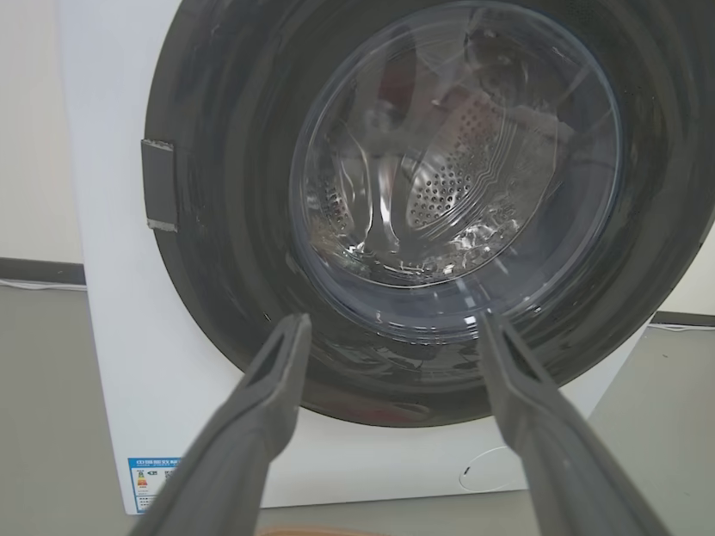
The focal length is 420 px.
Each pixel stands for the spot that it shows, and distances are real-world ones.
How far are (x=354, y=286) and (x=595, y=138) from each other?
0.261 metres

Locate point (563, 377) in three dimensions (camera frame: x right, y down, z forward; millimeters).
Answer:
(230, 123, 445)

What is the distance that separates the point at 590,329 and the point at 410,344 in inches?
7.67

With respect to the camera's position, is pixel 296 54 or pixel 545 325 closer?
pixel 296 54

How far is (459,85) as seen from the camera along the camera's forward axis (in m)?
0.335

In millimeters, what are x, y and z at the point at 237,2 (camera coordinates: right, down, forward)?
(-70, -156, 247)

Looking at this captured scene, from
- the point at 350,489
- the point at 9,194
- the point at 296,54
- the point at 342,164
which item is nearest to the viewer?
the point at 296,54

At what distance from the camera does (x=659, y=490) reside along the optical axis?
66.8 centimetres

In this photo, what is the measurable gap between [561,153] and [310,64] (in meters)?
0.244

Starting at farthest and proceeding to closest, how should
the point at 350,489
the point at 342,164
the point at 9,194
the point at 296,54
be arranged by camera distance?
the point at 9,194 → the point at 350,489 → the point at 342,164 → the point at 296,54

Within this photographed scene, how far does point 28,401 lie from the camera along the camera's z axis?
68.1cm

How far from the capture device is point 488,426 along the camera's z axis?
533 millimetres

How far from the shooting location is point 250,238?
0.337 m

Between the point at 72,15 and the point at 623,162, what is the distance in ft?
1.400

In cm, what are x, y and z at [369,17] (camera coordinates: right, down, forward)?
(0.8, -16.4, 27.0)

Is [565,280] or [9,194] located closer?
[565,280]

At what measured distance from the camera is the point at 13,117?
2.766 feet

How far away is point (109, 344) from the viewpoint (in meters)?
0.382

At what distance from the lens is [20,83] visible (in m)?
0.812

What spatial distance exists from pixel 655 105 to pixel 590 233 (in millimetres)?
129

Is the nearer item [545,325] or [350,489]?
[545,325]

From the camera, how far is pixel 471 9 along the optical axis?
28.1 centimetres

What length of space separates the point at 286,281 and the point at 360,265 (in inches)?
3.07
